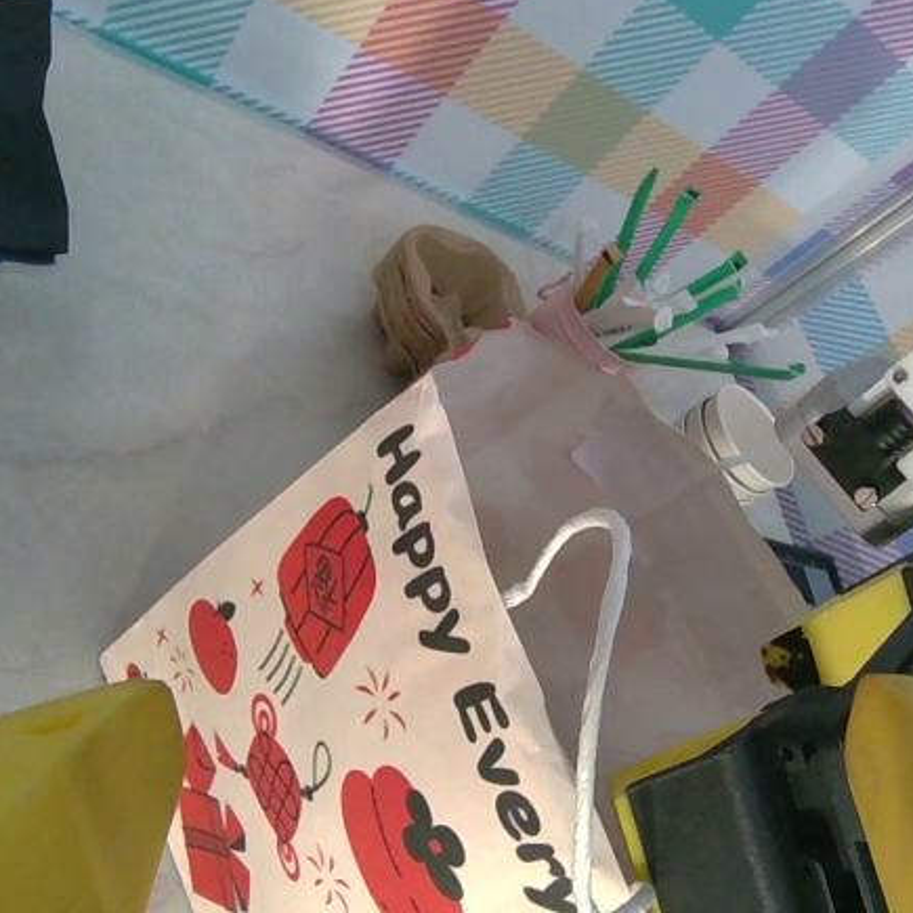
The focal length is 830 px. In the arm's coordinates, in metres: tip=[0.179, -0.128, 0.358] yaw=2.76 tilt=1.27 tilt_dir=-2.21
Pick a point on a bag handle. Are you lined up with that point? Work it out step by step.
Bag handle: at (582, 869)
Going straight down, the gripper lands: left of the picture
Gap right in the picture ≈ 0.087 m
Gap up in the picture ≈ 0.010 m
Picture right, in the arm's axes = (cos(yaw), sin(yaw)) = (cos(2.76), sin(2.76)) = (-0.928, 0.372)
Picture up, in the arm's axes = (-sin(yaw), cos(yaw)) = (-0.372, -0.928)
Move = gap right × picture right + gap up × picture up = 0.087 × (-0.928, 0.372) + 0.010 × (-0.372, -0.928) = (-0.084, 0.023) m
Goal = tip + move = (0.179, -0.128) + (-0.084, 0.023) = (0.095, -0.105) m
Distance to move = √((-0.084)² + 0.023²) = 0.087 m
Lined up (within 0.02 m)? 0.087 ≥ 0.02, so no
